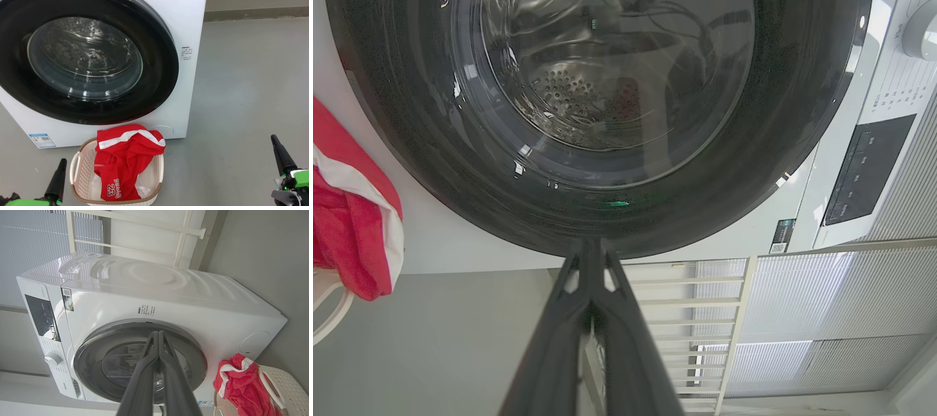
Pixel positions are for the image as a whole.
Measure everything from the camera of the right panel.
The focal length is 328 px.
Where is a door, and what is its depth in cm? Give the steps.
Pixel: (405, 124)
Edge pixels: (362, 106), (839, 106)
Apparent span = 839 - 362 = 477 px
True span ≈ 48.7 cm
Depth = focal length * true span / apparent span = 328 * 48.7 / 477 = 33.5 cm
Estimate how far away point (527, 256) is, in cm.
52.3
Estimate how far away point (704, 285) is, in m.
1.94
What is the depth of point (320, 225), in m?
0.34
